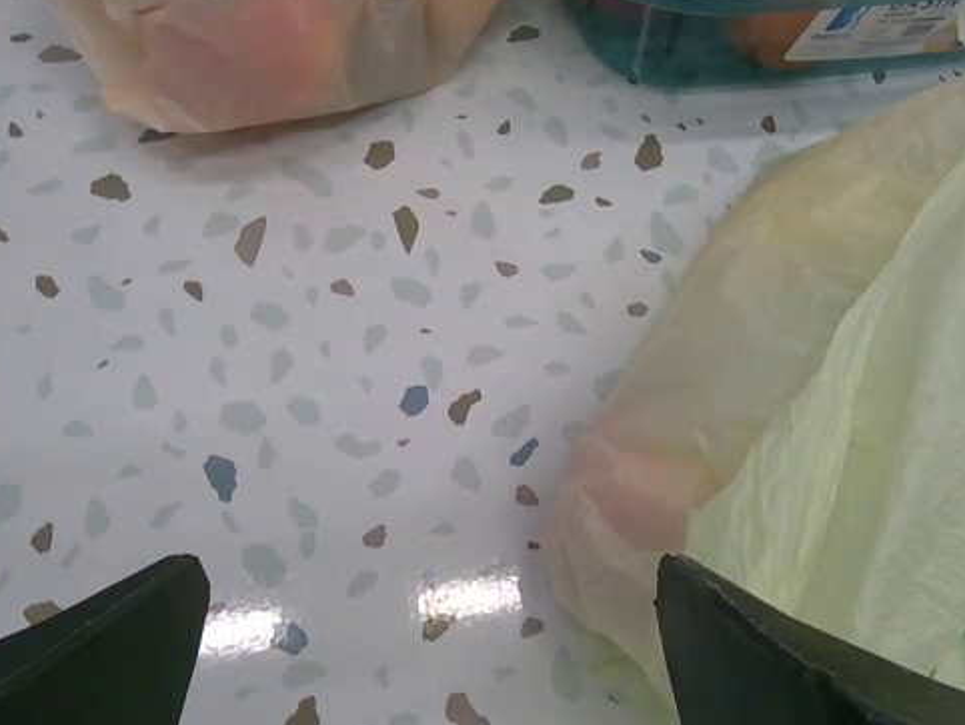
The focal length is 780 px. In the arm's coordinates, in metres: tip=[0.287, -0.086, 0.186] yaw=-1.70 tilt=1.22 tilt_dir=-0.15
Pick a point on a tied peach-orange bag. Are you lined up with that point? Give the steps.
Tied peach-orange bag: at (259, 37)
Where the gripper would land if lowered vertically: (415, 666)
Error right in the image: about -0.070 m
Error up in the image: about 0.237 m
Image right, in the arm's axes = (cos(yaw), sin(yaw)) = (cos(-1.70), sin(-1.70)) = (-0.129, -0.992)
Image up, in the arm's axes = (-sin(yaw), cos(yaw)) = (0.992, -0.129)
Move = error right * image right + error up * image up = -0.070 * (-0.129, -0.992) + 0.237 * (0.992, -0.129) = (0.244, 0.039) m
New position = tip + move = (0.287, -0.086) + (0.244, 0.039) = (0.531, -0.047) m
Length of the move = sqrt(0.244^2 + 0.039^2) = 0.247 m
Lined up (within 0.02 m)? 0.247 >= 0.02, so no
